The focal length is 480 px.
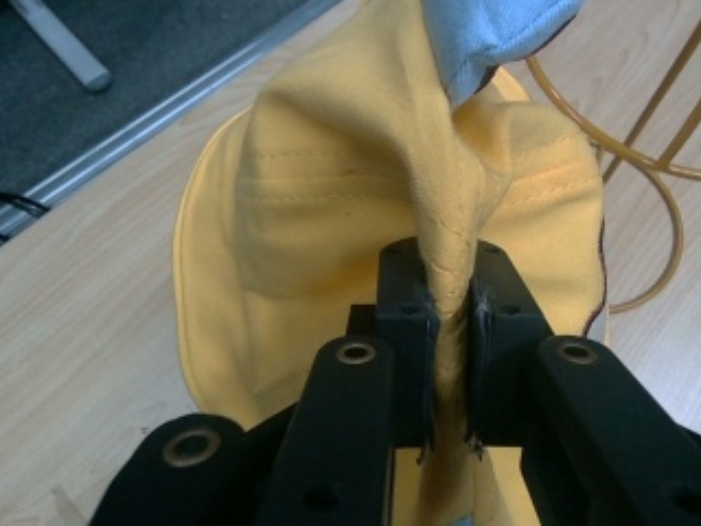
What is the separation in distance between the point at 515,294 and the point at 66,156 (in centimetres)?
136.7

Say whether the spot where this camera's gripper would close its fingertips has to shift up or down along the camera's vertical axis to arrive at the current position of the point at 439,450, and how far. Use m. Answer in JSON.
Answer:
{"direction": "down", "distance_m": 0.029}

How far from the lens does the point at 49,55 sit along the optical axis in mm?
1361

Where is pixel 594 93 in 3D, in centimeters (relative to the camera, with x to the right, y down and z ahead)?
(22.2, -15.4, 41.0)

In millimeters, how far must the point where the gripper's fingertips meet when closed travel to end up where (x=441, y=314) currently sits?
24

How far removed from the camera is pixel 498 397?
0.261ft

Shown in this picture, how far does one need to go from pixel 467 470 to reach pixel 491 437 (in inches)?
0.43

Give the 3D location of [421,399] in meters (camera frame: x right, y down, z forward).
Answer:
(0.012, 0.023, 0.080)

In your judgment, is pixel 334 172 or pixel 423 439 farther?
pixel 334 172

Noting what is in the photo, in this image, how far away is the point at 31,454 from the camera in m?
0.336

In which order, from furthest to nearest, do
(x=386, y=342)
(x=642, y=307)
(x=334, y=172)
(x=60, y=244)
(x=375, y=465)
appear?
1. (x=60, y=244)
2. (x=642, y=307)
3. (x=334, y=172)
4. (x=386, y=342)
5. (x=375, y=465)

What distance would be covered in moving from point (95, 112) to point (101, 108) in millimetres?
19

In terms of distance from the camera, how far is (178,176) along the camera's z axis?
0.418m

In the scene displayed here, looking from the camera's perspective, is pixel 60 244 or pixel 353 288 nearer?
pixel 353 288

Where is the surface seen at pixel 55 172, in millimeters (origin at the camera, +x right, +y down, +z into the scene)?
(-705, -219, 1201)

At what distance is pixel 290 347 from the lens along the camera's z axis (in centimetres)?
15.8

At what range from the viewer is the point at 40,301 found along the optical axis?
1.251ft

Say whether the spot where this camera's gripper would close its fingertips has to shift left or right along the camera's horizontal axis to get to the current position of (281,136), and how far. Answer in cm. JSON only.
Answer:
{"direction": "left", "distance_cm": 3.9}

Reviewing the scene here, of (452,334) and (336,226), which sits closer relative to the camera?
(452,334)

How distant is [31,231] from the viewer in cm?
40.9

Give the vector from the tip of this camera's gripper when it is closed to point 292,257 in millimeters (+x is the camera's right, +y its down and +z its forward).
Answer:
(-37, -8, 31)

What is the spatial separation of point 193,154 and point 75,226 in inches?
4.37

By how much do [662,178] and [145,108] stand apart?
1.224 metres

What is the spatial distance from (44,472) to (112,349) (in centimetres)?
8.6

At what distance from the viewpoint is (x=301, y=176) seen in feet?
0.423

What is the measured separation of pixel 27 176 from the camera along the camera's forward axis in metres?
1.202

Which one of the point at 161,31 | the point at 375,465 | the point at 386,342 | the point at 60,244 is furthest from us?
the point at 161,31
